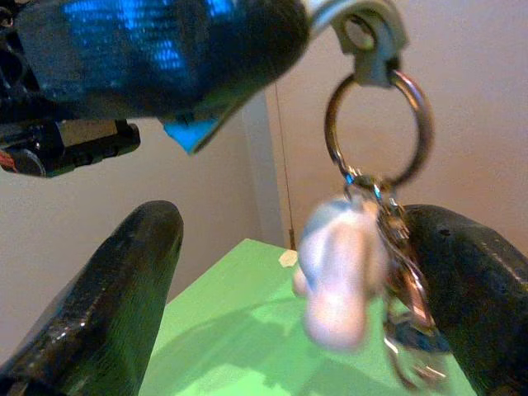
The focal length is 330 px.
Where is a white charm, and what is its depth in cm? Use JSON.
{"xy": [343, 257], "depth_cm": 9.0}
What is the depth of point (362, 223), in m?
0.094
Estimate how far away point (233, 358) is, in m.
0.440
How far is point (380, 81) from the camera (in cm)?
7.7
